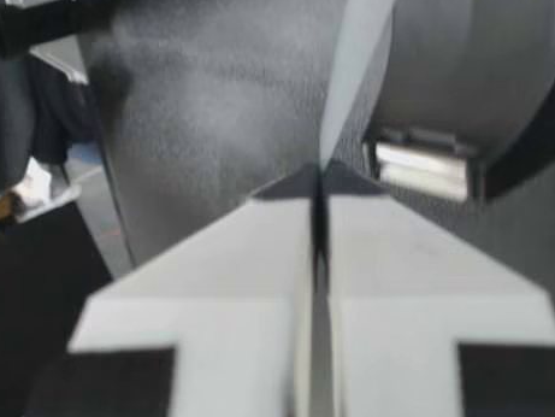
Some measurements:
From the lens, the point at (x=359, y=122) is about 272 mm away.
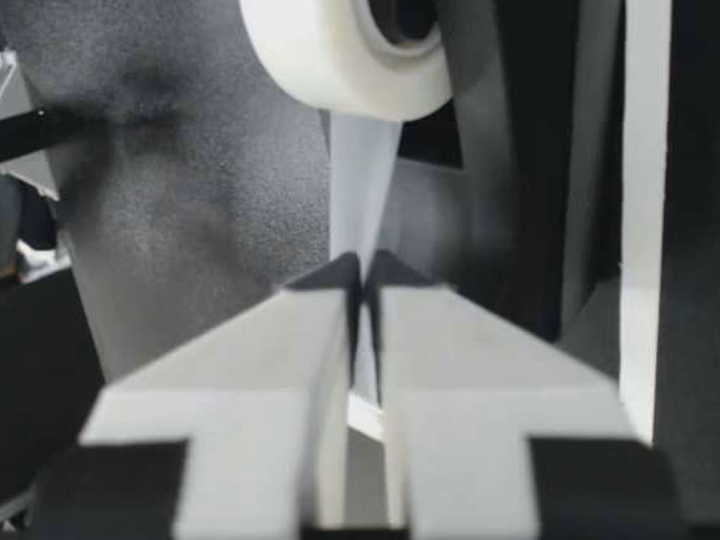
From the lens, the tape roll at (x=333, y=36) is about 132 mm away.
